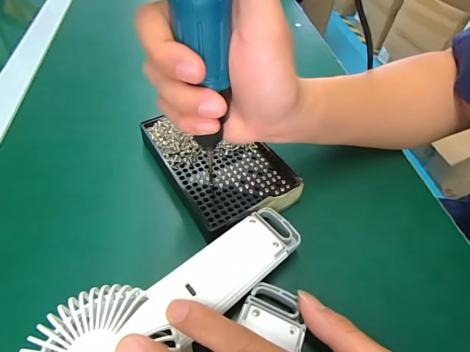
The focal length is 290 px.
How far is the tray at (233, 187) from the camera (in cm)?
26.6
